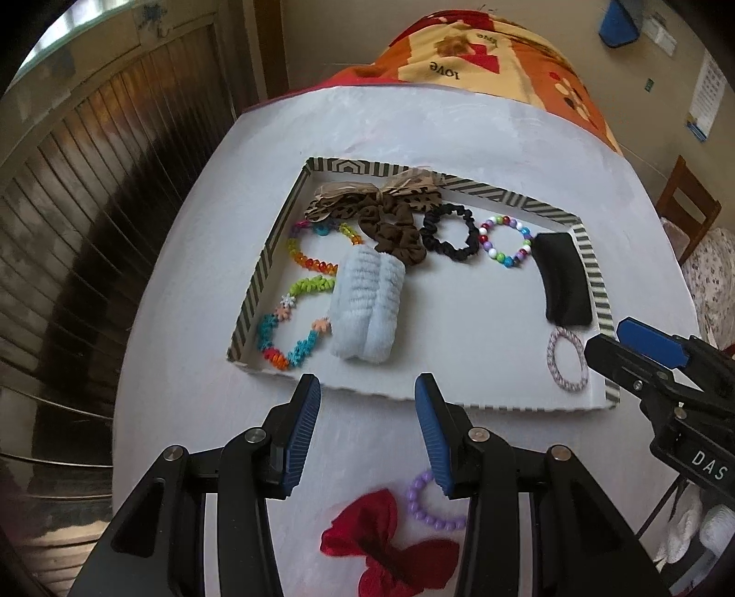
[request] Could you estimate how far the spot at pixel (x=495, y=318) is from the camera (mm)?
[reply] 238mm
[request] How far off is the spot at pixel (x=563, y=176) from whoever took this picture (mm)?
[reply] 332mm
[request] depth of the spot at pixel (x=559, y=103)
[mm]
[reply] 345mm
